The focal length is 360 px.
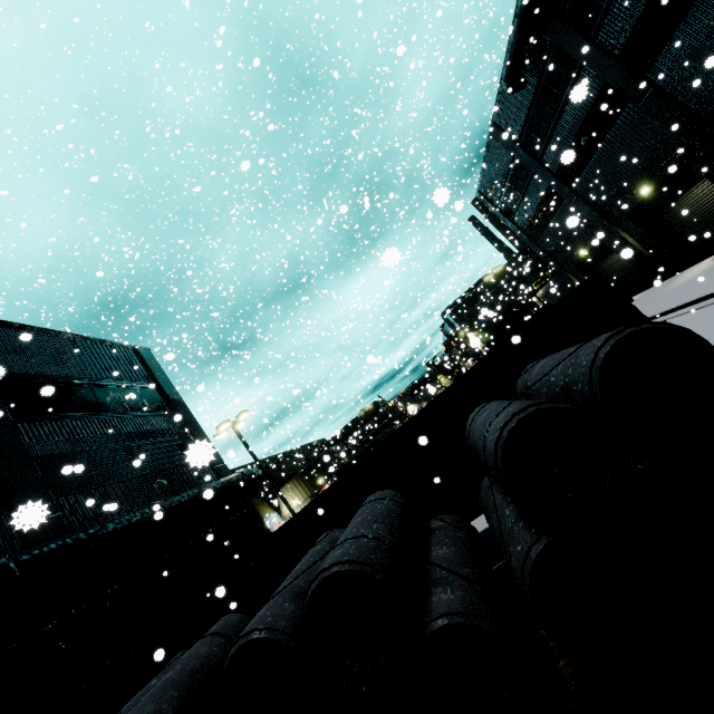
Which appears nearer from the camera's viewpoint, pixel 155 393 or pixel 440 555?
pixel 440 555

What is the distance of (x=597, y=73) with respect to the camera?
53.0ft

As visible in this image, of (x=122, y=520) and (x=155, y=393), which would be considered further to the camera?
(x=155, y=393)

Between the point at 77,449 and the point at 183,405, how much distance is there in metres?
6.33

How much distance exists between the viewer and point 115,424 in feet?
45.3

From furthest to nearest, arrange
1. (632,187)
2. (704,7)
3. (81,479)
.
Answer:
1. (632,187)
2. (704,7)
3. (81,479)

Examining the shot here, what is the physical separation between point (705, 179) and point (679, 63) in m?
5.33

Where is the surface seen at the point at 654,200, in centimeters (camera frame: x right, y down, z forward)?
(1582, -834, 1900)

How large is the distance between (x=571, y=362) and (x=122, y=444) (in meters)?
15.2

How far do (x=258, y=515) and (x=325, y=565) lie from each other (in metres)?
15.5

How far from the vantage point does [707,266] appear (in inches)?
659

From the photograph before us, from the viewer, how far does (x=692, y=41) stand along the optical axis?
12.9 metres

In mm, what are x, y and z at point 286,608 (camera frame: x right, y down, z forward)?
(-620, 2201, 3123)

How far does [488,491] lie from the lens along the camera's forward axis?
4289 mm

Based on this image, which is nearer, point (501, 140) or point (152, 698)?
point (152, 698)

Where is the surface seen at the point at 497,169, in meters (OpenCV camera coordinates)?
(10.85, -14.57, 27.67)

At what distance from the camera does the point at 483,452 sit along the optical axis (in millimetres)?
3156

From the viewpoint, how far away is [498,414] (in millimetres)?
3139

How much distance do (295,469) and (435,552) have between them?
155 feet

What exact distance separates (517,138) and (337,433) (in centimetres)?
2447

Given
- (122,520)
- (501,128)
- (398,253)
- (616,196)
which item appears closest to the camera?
(398,253)

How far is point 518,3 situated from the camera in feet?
51.5

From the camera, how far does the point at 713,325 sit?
10.8m
